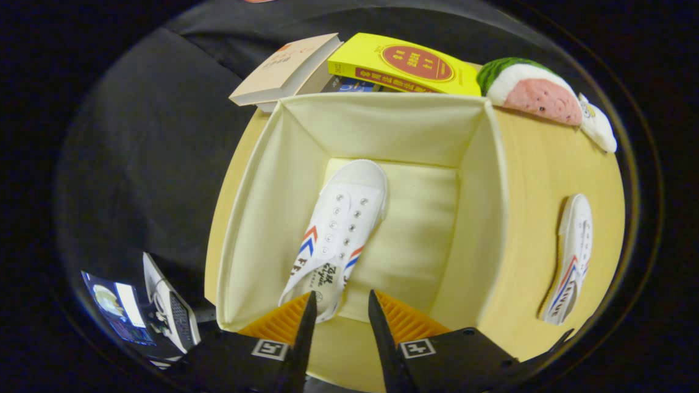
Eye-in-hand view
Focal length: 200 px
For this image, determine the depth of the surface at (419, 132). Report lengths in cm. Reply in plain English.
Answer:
18.5 centimeters from the camera.
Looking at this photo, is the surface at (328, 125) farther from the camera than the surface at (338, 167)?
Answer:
no
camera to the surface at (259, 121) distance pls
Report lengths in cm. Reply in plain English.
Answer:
About 42.6 centimeters from the camera.
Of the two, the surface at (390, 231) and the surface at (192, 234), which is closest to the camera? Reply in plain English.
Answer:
Should be the surface at (390, 231).
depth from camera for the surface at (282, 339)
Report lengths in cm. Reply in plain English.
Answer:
I'd say 6.4 centimeters.
